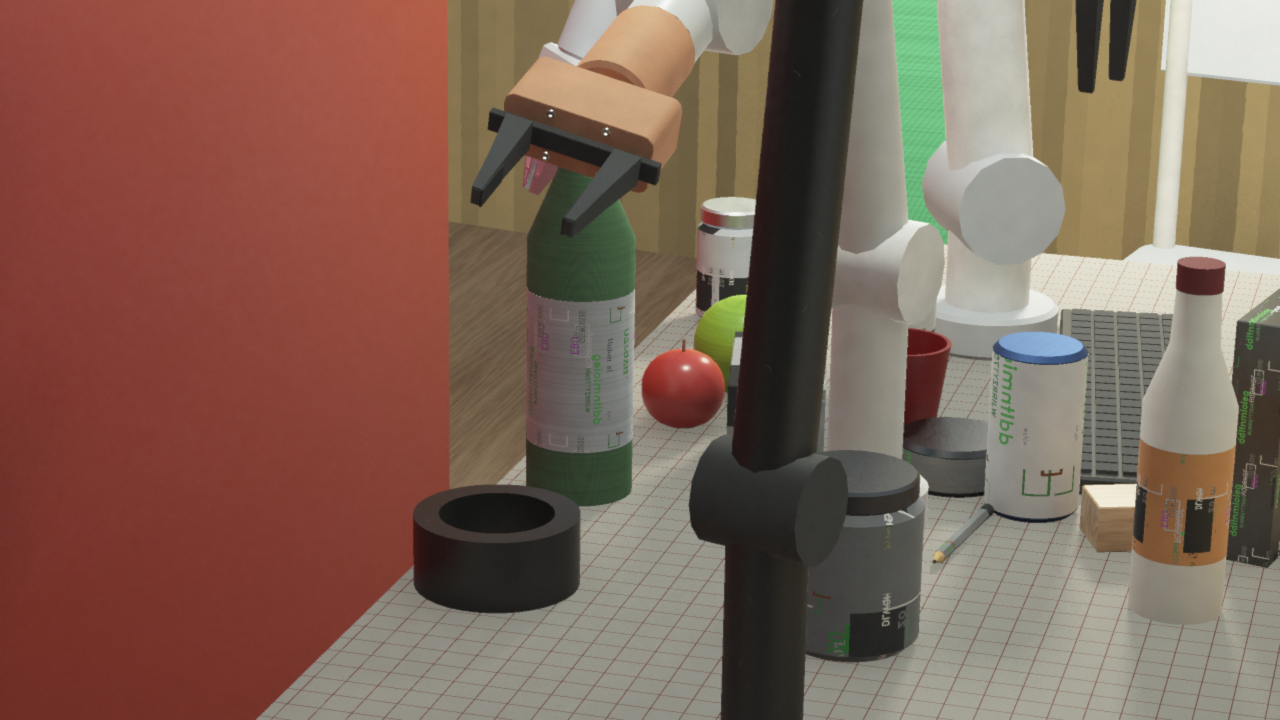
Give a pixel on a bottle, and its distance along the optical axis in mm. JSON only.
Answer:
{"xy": [1186, 461], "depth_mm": 1768}

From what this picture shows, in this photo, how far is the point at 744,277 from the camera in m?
2.397

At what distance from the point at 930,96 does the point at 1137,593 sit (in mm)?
1722

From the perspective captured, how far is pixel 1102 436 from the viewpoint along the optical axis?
82.69 inches

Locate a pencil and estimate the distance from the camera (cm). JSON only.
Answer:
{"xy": [963, 533], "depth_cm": 192.7}

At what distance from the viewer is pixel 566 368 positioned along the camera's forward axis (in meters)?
1.958

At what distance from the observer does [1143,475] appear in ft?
5.876

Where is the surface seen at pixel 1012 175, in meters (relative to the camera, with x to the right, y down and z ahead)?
(0.303, -0.150, 2.294)

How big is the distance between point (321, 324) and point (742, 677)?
3.744 feet

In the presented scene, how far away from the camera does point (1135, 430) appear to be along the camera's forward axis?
2115mm

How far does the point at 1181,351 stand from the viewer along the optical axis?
1.764 m

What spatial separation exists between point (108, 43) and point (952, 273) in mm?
725

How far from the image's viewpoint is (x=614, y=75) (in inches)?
63.72

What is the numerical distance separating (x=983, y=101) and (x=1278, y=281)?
444mm

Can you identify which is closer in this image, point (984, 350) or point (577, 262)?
point (577, 262)

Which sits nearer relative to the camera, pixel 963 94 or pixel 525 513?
pixel 525 513

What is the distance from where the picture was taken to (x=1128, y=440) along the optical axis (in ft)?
6.863

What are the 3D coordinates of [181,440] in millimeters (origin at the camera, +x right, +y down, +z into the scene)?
(-369, 65, 2275)

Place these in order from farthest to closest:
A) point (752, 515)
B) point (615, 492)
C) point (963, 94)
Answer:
point (963, 94) > point (615, 492) > point (752, 515)
